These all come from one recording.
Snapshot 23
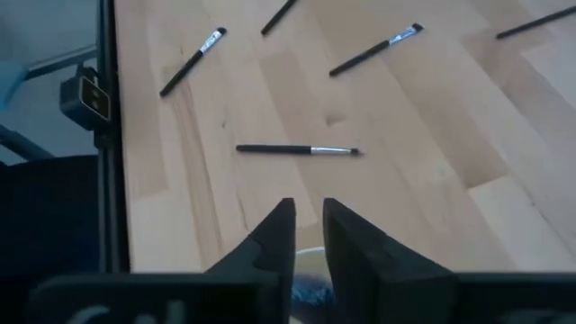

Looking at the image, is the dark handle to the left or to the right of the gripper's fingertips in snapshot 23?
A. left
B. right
A.

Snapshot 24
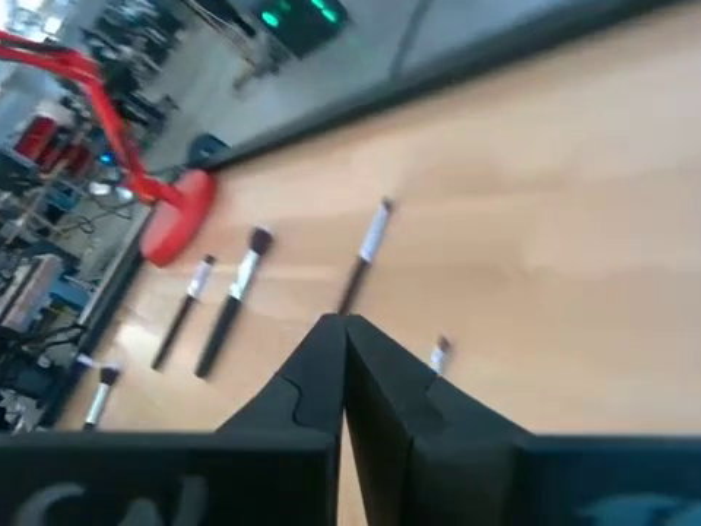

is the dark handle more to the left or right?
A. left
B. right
A.

